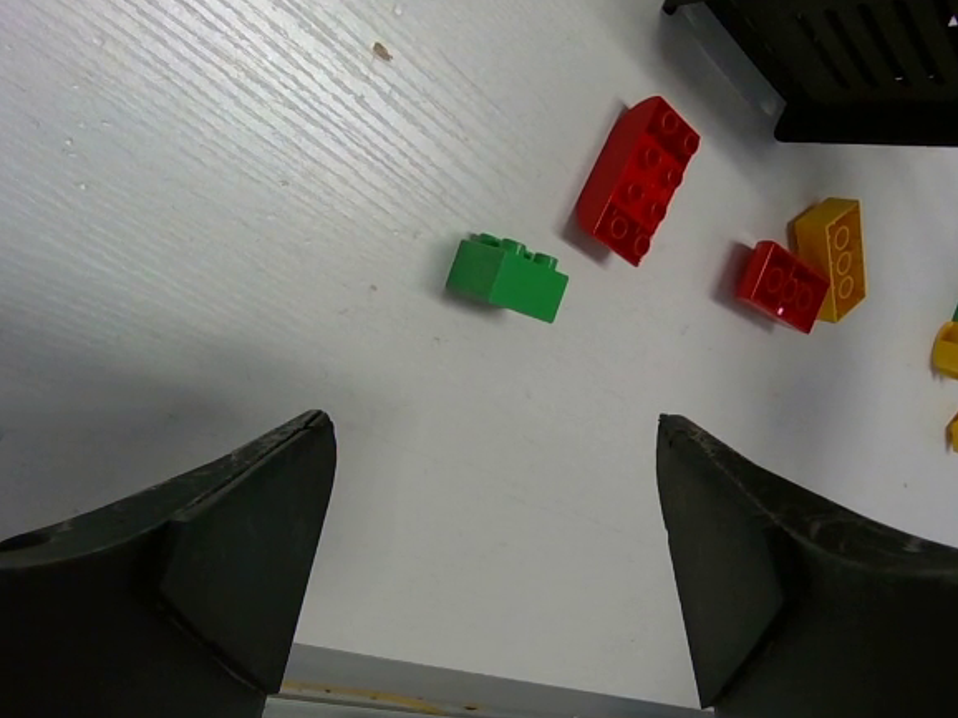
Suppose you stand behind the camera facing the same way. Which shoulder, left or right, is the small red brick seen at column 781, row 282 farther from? left
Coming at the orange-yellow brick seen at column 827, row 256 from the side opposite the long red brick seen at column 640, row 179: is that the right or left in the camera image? right
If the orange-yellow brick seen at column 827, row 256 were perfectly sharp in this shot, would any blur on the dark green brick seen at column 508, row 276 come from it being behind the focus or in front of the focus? in front of the focus
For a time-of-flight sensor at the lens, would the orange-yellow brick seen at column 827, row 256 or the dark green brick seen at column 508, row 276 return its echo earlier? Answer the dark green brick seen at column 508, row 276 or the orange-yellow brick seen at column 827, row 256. the dark green brick
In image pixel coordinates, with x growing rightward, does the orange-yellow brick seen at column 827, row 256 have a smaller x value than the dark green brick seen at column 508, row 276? no
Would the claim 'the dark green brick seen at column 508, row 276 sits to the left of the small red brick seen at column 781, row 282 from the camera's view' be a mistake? no
